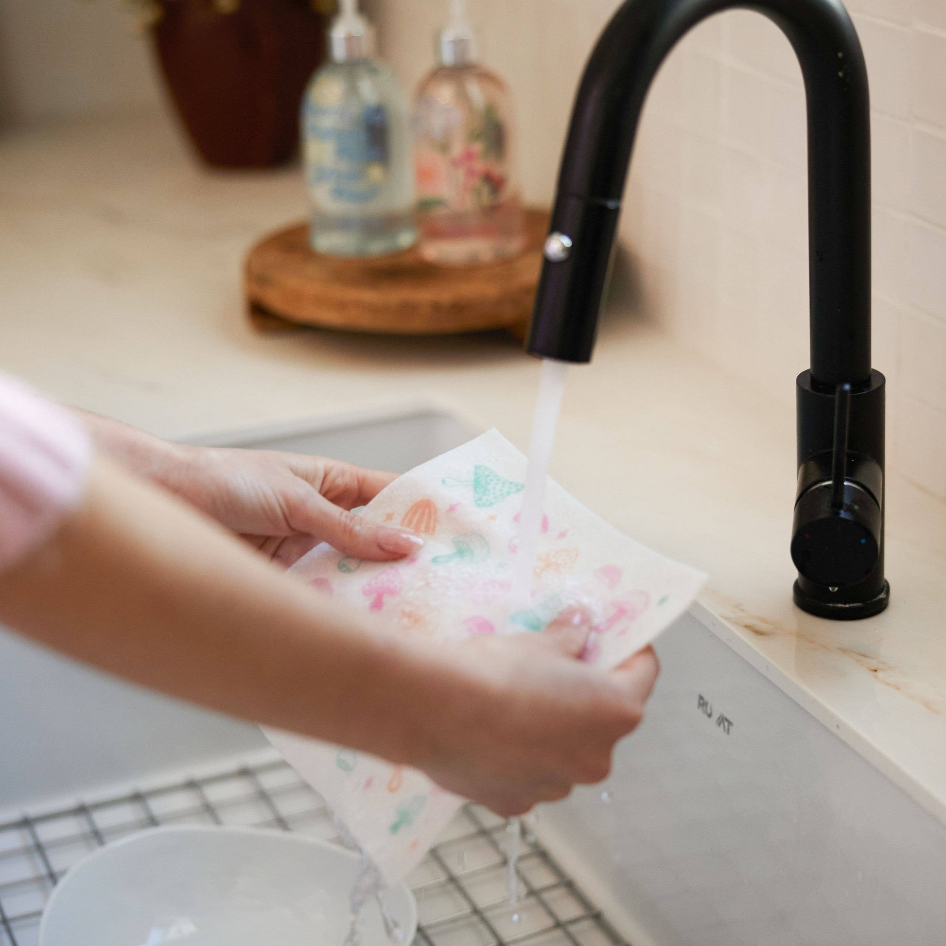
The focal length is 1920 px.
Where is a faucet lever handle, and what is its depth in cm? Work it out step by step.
Position in the image: (840, 445)
Edges: (836, 510), (844, 383)
Apparent span = √((844 - 836)² + (510 - 383)²) = 127 px
Actual span ≈ 8.0 cm
Distance = focal length × actual span / apparent span = 1920 × 8.0 / 127 = 120.9 cm
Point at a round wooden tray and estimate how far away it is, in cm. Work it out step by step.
Position in the image: (390, 288)
Edges: (245, 285), (534, 290)
Apparent span = √((534 - 245)² + (290 - 285)²) = 289 px
Actual span ≈ 26.6 cm
Distance = focal length × actual span / apparent span = 1920 × 26.6 / 289 = 176.7 cm
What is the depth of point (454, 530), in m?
1.29
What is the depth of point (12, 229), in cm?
225.3
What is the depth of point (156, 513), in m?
0.97
